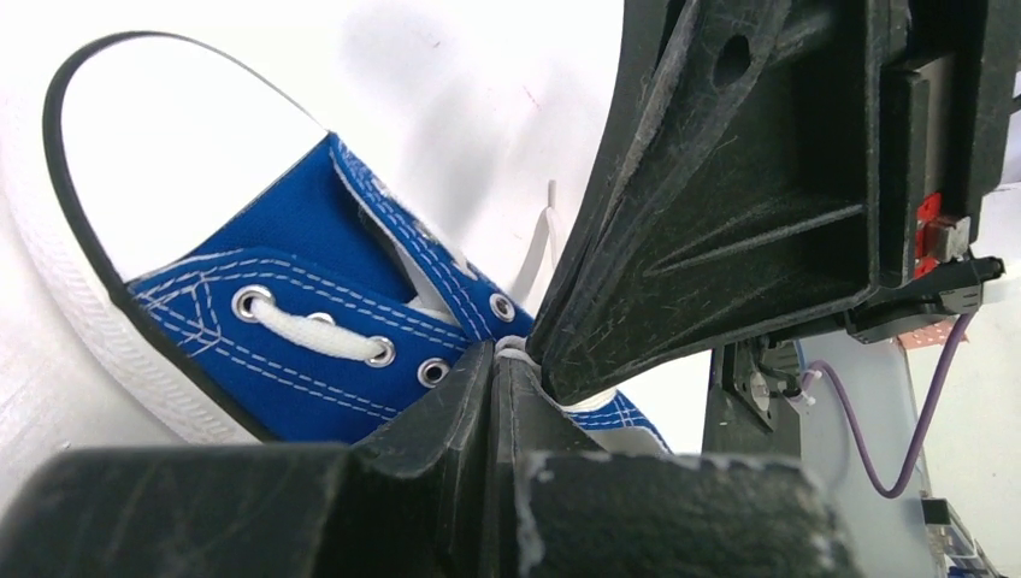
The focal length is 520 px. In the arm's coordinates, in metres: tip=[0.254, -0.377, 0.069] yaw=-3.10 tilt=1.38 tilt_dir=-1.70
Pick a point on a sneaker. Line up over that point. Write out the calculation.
Sneaker: at (278, 307)
Going straight down, the gripper lands at: (500, 352)
Gap right in the picture ≈ -0.056 m
Gap up in the picture ≈ 0.004 m
Picture right, in the arm's axes = (cos(yaw), sin(yaw)) = (cos(-3.10), sin(-3.10)) = (-0.999, -0.042)
Picture up, in the arm's axes = (-sin(yaw), cos(yaw)) = (0.042, -0.999)
Move = gap right · picture right + gap up · picture up = -0.056 · (-0.999, -0.042) + 0.004 · (0.042, -0.999) = (0.056, -0.002) m
New position = tip + move = (0.254, -0.377) + (0.056, -0.002) = (0.310, -0.379) m
Distance to move = √(0.056² + (-0.002)²) = 0.056 m
Lined up to begin with (within 0.02 m)? 0.056 ≥ 0.02, so no
